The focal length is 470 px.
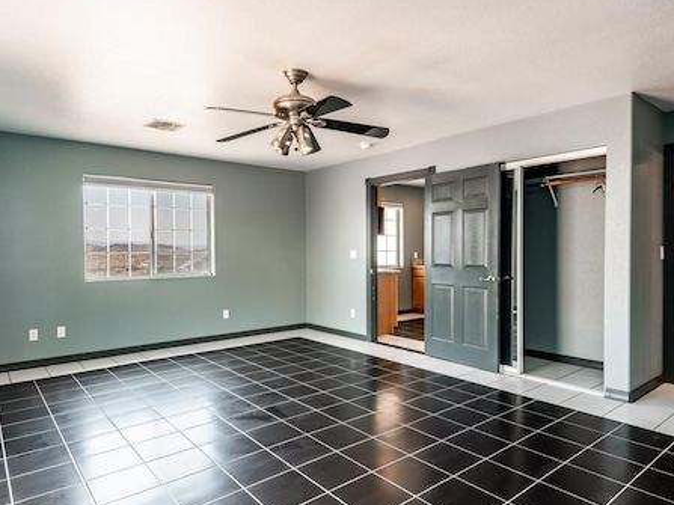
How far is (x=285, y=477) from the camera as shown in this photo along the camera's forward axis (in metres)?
2.53

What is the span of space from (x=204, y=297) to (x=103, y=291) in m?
1.26

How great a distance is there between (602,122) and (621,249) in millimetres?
1059

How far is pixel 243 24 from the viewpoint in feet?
8.66

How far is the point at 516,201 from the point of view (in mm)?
4624

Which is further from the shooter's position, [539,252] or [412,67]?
[539,252]

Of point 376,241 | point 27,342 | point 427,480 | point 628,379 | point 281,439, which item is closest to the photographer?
point 427,480

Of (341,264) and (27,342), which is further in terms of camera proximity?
(341,264)

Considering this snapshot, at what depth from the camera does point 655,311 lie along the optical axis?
4.13 m

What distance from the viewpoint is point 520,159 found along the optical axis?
4.53 metres

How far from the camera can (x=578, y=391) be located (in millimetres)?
4070

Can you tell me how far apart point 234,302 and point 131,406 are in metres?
2.90

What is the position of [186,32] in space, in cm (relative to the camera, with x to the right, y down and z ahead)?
(-86, -125, 274)

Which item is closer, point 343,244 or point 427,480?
point 427,480

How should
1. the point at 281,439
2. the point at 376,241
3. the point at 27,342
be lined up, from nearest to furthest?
the point at 281,439
the point at 27,342
the point at 376,241

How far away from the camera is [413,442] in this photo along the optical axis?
2.97 metres

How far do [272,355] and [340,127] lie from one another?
123 inches

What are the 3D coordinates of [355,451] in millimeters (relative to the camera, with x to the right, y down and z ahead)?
(112, 1249, 2848)

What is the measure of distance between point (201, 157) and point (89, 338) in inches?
104

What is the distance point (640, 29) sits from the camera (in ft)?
8.92

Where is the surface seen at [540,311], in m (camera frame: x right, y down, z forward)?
(2.34, 0.69, 5.33)

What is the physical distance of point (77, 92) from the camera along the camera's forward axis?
373 centimetres

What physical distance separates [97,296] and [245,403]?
2694 millimetres
